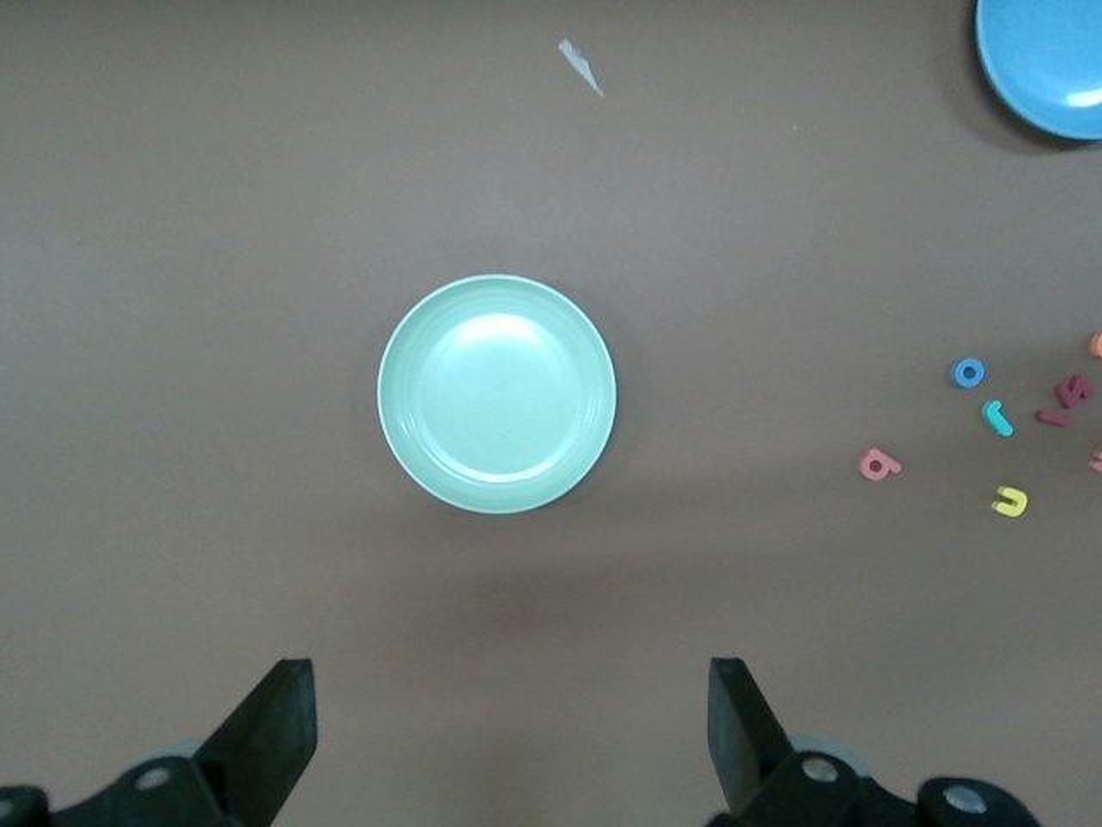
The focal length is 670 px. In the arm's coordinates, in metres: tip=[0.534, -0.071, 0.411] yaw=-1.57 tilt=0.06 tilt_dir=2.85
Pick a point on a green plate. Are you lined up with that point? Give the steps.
Green plate: at (495, 371)
Spot straight below the gripper: (553, 423)
Offset right in the image ≈ -0.048 m
Offset up in the image ≈ 0.045 m
Image right, in the arm's axes = (cos(yaw), sin(yaw)) = (cos(-1.57), sin(-1.57)) = (0.001, -1.000)
Image up, in the arm's axes = (-sin(yaw), cos(yaw)) = (1.000, 0.001)
Move = offset right * image right + offset up * image up = -0.048 * (0.001, -1.000) + 0.045 * (1.000, 0.001) = (0.045, 0.048) m
Goal = tip + move = (0.534, -0.071) + (0.045, 0.048) = (0.579, -0.023) m
Length of the move = sqrt(0.045^2 + 0.048^2) = 0.066 m
Lined up (within 0.02 m)? 0.066 >= 0.02, so no
